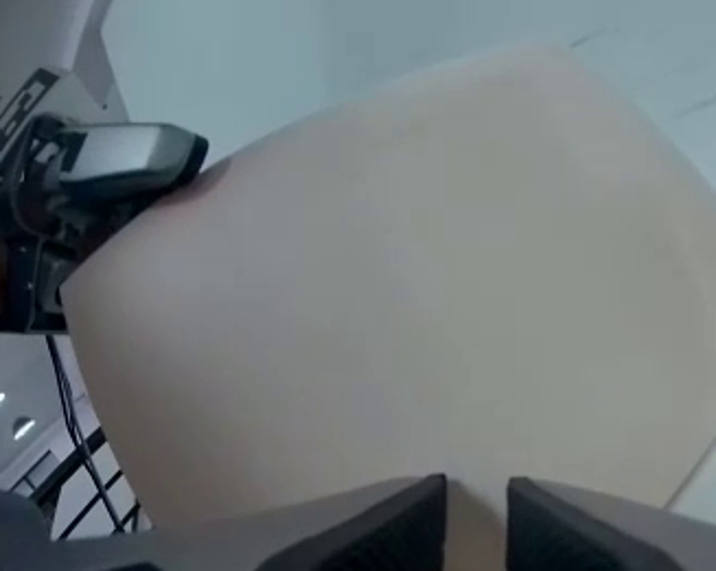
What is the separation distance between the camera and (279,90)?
0.66 metres

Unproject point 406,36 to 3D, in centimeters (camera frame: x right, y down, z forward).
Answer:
(5.0, -41.1, 48.5)

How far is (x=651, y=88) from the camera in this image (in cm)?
30.4

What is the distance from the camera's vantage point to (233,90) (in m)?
0.72

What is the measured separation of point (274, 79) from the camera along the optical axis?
65.4 centimetres

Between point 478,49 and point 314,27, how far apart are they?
319 millimetres

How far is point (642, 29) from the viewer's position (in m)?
0.28

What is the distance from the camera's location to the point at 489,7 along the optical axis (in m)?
0.40

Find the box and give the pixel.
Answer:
(434,259)

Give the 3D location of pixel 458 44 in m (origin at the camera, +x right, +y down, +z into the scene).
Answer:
(0.128, -0.382, 0.445)

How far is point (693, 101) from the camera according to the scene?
0.27m

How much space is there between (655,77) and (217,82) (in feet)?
2.84

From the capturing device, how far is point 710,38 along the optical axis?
0.22 meters
